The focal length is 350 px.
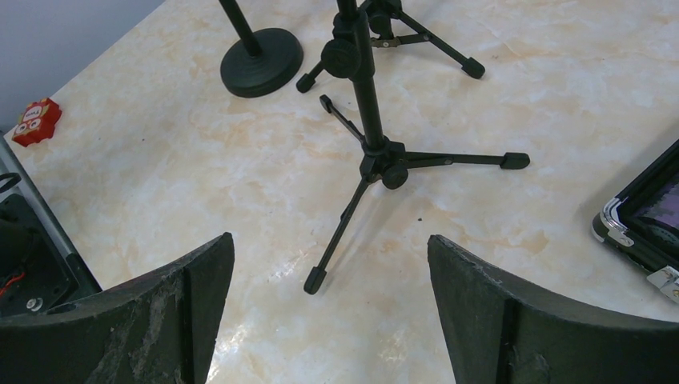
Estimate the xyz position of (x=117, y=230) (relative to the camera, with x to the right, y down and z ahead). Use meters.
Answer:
(-0.245, 0.040, 0.379)

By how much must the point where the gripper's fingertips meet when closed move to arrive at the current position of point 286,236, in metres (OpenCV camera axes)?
(-0.046, 0.018, 0.174)

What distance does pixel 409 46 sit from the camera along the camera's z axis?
15.65 inches

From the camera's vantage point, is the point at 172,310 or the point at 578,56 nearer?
the point at 172,310

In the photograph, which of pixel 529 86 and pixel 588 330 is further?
pixel 529 86

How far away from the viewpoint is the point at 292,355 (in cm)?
27.2

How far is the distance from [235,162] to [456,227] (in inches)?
9.46

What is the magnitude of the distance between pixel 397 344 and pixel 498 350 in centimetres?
18.8

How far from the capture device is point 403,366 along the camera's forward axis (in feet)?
0.82

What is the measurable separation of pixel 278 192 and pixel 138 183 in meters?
0.18

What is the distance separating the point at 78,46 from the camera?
0.58 metres

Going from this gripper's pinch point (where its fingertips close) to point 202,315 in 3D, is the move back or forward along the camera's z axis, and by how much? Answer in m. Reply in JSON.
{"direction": "back", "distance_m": 0.036}

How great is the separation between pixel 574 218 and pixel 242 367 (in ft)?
0.94

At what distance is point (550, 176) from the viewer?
11.28 inches

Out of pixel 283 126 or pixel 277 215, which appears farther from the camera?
pixel 283 126

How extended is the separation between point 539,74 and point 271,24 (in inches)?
13.79

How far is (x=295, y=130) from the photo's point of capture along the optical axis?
1.249 ft

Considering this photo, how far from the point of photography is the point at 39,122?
19.11 inches

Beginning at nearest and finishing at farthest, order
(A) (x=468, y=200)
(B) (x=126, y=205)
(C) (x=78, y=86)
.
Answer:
1. (A) (x=468, y=200)
2. (B) (x=126, y=205)
3. (C) (x=78, y=86)

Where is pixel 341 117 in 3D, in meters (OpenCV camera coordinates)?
(0.002, -0.082, 0.367)

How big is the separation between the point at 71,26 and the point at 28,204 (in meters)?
0.32

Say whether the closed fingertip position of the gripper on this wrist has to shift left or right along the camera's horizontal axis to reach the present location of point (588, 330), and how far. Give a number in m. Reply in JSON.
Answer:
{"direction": "right", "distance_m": 0.044}

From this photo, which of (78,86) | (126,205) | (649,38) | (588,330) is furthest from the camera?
(78,86)

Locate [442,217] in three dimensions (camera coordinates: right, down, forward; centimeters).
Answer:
(8.7, 1.9, 29.4)

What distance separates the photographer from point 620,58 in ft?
1.05

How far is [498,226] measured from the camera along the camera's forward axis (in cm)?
27.9

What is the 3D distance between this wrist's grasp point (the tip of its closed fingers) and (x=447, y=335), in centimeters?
5.8
